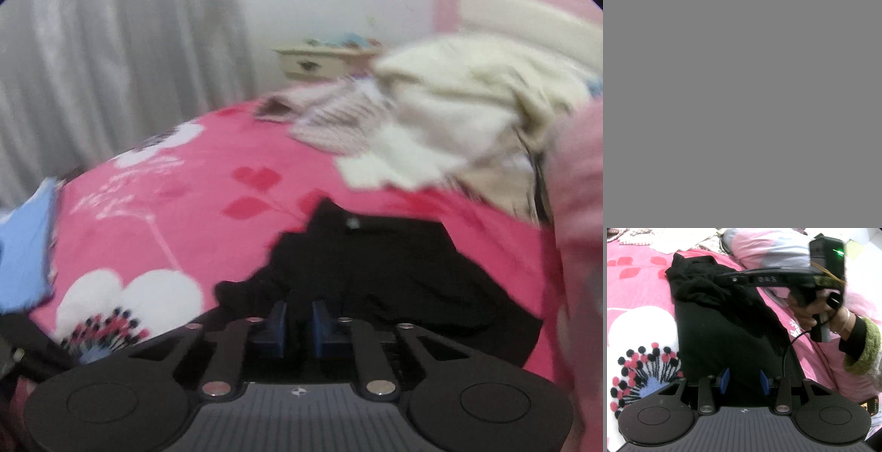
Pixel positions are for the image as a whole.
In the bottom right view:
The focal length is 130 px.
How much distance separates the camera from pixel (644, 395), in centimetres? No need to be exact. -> 10
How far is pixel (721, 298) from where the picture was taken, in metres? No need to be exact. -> 0.21
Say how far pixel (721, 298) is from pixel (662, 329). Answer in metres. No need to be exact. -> 0.11
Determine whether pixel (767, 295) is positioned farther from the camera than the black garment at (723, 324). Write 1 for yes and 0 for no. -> 1
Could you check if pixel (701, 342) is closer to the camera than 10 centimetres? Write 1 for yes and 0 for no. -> 0
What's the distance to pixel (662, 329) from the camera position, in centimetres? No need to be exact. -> 15
